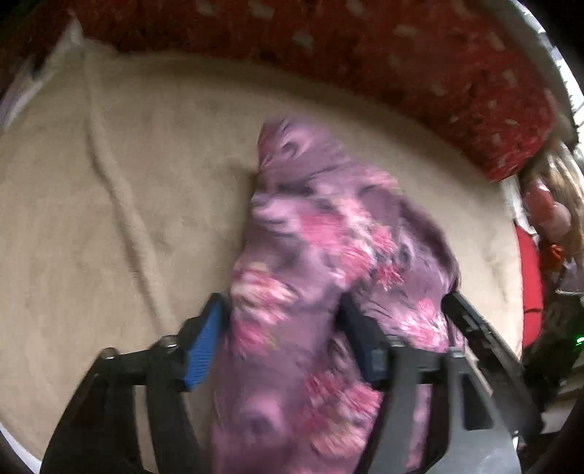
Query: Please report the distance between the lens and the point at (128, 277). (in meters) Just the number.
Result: 0.11
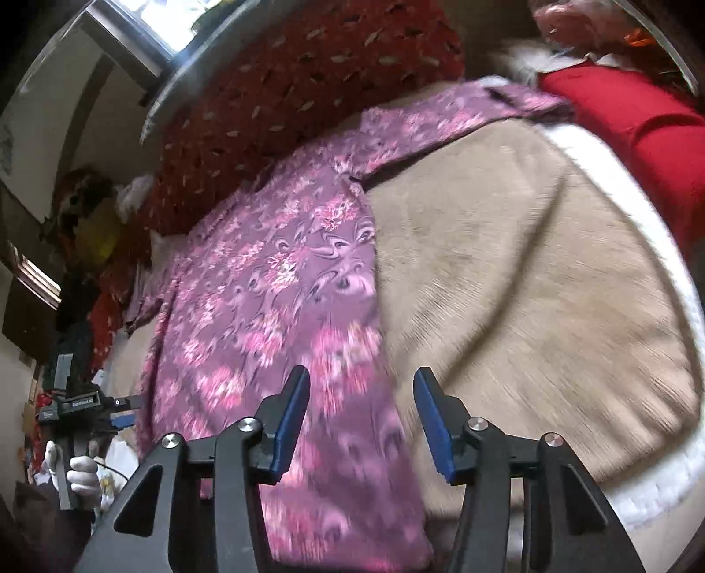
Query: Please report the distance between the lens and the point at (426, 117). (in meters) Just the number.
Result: 0.28
